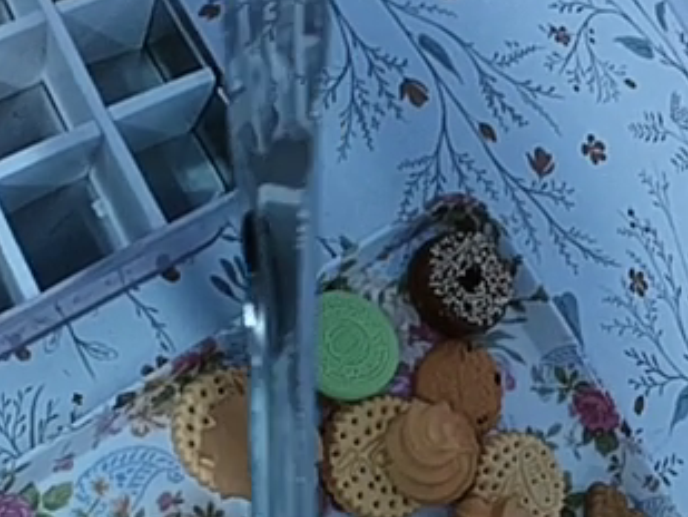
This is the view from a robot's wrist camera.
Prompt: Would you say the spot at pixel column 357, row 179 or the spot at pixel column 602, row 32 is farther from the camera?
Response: The farther one is the spot at pixel column 602, row 32.

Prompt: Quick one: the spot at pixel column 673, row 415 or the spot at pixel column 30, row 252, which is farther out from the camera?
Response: The spot at pixel column 673, row 415 is farther.

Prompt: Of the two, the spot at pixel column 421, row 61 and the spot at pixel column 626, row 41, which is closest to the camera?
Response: I'd say the spot at pixel column 421, row 61.

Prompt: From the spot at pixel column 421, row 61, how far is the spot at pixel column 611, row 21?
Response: Looks like 14.8 centimetres.

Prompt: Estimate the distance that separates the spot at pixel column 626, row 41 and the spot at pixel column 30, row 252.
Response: Around 35.4 centimetres, point to point.

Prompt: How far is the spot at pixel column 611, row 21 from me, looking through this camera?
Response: Depth: 42.5 centimetres.

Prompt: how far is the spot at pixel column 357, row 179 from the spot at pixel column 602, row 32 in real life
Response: Around 20.0 centimetres.

